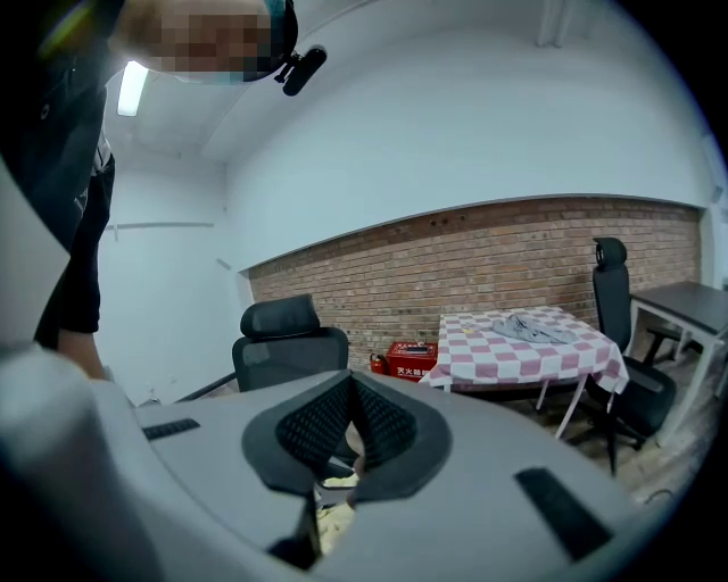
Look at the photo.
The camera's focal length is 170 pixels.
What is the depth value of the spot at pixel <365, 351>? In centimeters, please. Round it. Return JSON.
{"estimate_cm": 144}
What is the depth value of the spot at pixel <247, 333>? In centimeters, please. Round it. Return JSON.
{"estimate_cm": 63}
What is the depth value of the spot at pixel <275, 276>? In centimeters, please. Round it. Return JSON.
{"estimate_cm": 182}
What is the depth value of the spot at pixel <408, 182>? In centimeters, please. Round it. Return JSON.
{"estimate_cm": 90}
